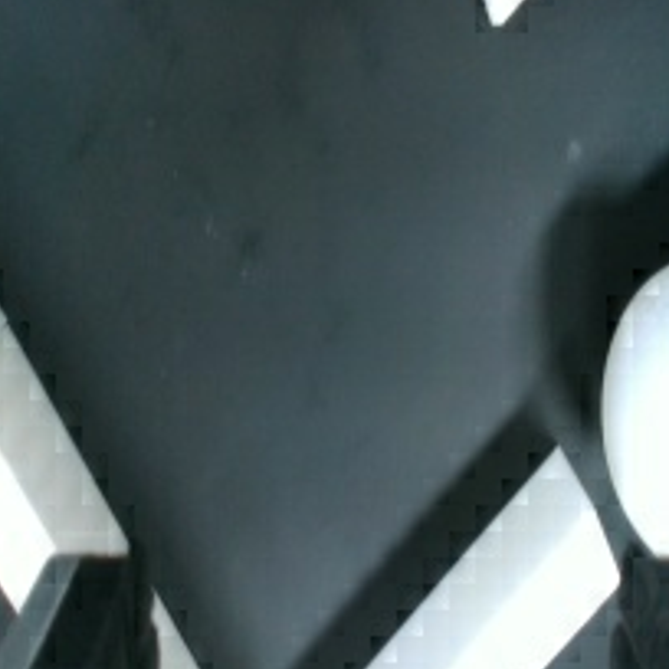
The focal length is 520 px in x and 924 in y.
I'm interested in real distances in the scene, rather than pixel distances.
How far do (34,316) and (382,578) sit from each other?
5.74 inches

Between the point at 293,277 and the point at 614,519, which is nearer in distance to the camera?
the point at 293,277

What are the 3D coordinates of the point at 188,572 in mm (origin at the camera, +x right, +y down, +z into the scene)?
(-59, 54, 215)

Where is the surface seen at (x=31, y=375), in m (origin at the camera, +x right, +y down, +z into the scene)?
(-0.112, 0.008, 0.196)

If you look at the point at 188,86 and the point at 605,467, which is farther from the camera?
the point at 605,467

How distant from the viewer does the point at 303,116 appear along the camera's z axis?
0.185 metres

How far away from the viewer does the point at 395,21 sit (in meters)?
0.180

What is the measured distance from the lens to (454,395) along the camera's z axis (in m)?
0.204

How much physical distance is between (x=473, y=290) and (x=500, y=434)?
3.6cm

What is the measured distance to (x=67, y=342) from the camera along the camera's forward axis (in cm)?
19.7

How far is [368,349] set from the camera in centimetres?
20.0

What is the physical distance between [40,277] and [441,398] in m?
0.152

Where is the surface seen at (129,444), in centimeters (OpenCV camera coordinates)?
(-7.9, 2.4, 20.5)

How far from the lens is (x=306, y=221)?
191mm

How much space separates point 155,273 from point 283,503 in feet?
0.231

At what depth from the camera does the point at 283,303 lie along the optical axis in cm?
19.6

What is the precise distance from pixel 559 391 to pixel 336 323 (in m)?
0.090

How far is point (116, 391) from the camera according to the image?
0.201 meters

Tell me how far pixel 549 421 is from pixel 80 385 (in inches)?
7.20

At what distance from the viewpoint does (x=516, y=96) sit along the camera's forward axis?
18.5 centimetres

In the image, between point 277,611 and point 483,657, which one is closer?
point 483,657
